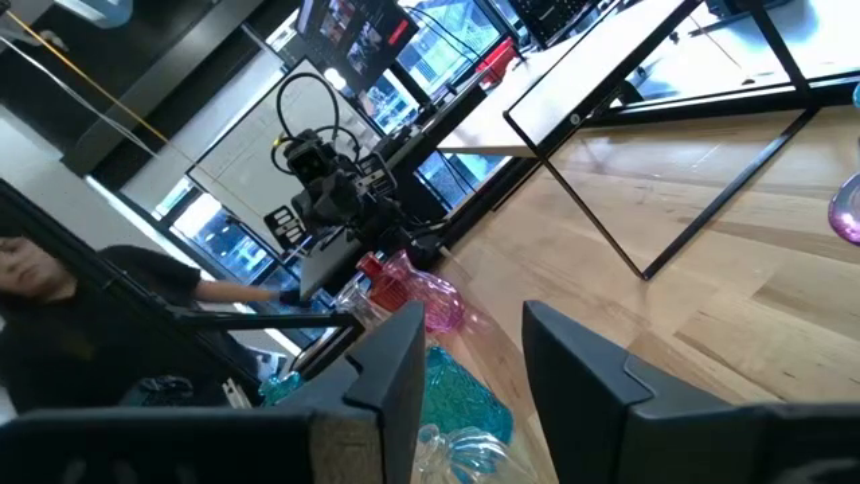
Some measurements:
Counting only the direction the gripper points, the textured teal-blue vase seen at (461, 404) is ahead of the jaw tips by 16 centimeters.
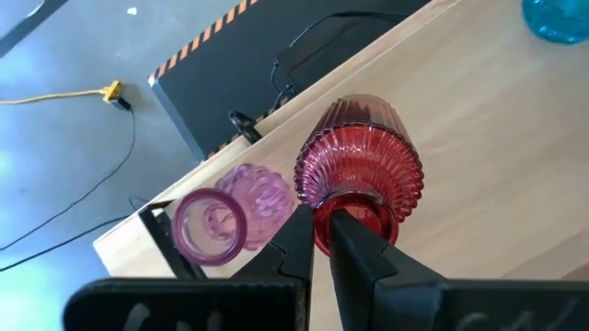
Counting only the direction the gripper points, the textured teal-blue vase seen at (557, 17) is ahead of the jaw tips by 13 centimeters.
